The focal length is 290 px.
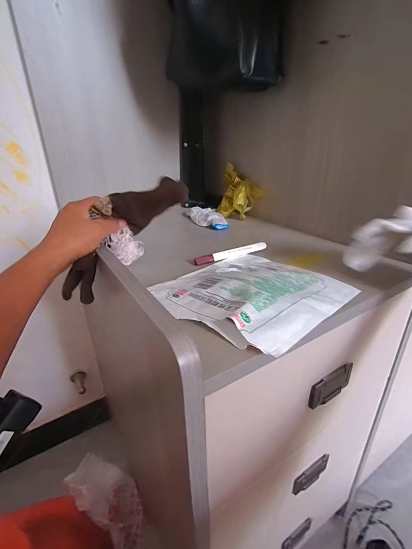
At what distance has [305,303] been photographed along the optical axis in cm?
30.1

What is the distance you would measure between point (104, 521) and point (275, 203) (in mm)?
795

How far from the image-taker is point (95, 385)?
888 millimetres

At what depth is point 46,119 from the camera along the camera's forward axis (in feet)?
1.851

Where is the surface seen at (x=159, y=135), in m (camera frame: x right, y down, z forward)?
(-0.112, -0.335, 0.690)

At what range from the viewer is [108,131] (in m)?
0.633

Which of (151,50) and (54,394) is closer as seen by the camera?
(151,50)

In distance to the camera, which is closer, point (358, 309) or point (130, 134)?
point (358, 309)

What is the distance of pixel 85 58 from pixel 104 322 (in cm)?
64.4

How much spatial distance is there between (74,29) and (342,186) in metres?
0.577

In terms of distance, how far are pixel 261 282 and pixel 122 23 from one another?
627 mm

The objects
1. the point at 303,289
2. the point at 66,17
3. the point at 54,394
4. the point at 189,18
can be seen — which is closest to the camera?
the point at 303,289

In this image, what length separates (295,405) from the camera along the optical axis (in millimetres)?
348

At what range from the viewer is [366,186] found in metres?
0.443

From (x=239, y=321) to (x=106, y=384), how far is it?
30.75 inches

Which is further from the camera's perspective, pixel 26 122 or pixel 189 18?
pixel 26 122

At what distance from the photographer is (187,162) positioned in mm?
737

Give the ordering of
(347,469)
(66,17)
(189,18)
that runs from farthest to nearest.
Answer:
(347,469) → (66,17) → (189,18)

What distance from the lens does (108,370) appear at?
2.906 ft

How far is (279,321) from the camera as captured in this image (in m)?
0.272

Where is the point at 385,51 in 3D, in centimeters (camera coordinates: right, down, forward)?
(32.7, -40.5, 52.1)

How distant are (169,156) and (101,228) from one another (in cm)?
42.4

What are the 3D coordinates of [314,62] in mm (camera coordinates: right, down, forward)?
(177, -345, 466)
